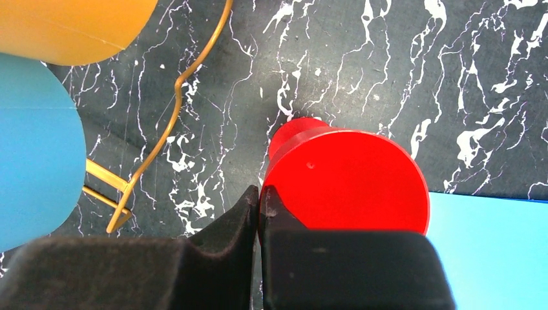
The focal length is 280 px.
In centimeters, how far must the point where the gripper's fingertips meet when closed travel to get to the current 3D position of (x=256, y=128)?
15.1

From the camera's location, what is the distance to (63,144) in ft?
0.329

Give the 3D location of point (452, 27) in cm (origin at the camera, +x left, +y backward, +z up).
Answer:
(-16.9, -26.2, 12.3)

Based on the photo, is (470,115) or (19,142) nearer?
(19,142)

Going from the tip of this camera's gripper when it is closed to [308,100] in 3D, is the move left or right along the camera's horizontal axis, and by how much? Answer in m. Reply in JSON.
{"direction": "right", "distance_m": 0.042}

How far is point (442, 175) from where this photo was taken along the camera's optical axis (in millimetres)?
296

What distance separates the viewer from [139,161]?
0.999ft

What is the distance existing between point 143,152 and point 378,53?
0.262 meters

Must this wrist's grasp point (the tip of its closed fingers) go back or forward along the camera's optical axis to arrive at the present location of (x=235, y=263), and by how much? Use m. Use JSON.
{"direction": "back", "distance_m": 0.080}

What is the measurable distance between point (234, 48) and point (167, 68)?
2.79 inches

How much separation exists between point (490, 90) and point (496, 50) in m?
0.037

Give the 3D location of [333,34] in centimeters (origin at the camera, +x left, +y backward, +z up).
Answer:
(-5.7, -26.7, 11.8)

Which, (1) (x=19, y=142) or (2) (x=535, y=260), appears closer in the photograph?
(1) (x=19, y=142)

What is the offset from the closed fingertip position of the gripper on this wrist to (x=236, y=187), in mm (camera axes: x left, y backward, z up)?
(34, -159, -15)

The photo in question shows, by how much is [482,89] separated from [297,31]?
191 mm

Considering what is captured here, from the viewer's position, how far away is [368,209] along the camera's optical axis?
172 millimetres

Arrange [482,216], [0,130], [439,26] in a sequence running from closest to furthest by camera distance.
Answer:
[0,130] → [439,26] → [482,216]

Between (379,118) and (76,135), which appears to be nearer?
(76,135)

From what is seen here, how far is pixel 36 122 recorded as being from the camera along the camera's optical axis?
9.2 centimetres

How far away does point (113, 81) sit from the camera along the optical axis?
0.285 meters

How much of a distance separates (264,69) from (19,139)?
0.219m

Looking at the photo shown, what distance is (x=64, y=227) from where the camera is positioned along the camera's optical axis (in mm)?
327

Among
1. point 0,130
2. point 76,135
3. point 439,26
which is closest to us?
point 0,130

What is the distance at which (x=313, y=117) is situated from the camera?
0.941ft

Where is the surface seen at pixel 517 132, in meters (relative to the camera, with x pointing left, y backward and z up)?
(-0.248, -0.283, 0.026)

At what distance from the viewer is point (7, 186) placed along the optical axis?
0.284 ft

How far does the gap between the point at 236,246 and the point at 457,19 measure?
304 mm
